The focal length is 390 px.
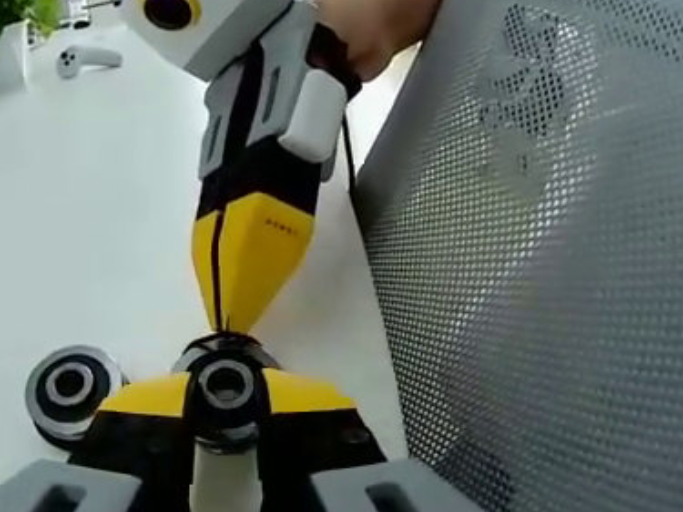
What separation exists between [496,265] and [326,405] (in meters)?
0.105

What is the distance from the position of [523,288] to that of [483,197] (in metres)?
0.050

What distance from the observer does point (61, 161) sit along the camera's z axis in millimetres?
270

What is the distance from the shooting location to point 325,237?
225mm

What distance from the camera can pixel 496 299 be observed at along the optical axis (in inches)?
6.29

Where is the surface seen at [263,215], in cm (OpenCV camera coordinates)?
(-2.6, -1.3, 12.4)

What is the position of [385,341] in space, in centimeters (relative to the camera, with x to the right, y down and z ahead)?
(2.1, 3.9, 17.3)

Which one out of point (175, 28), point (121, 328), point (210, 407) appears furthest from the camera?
point (121, 328)

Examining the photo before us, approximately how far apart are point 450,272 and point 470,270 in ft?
0.037

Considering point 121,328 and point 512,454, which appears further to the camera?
point 121,328

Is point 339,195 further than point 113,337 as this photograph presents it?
Yes

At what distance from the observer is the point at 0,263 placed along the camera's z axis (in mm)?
170

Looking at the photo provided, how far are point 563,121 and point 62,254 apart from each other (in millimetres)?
279

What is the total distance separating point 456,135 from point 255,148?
12.1 cm

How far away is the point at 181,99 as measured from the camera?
39.8 cm

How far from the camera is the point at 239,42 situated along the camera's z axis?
0.497 ft

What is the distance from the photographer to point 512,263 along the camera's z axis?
0.159 metres

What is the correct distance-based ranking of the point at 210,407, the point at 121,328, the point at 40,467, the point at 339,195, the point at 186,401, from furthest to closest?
the point at 339,195 > the point at 121,328 > the point at 210,407 > the point at 186,401 > the point at 40,467

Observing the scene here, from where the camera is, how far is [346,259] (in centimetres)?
21.3

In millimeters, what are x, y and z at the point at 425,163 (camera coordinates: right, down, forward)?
(50, -52, 217)

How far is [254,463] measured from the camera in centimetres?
12.4

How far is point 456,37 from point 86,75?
62.0 cm

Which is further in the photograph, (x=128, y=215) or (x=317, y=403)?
(x=128, y=215)
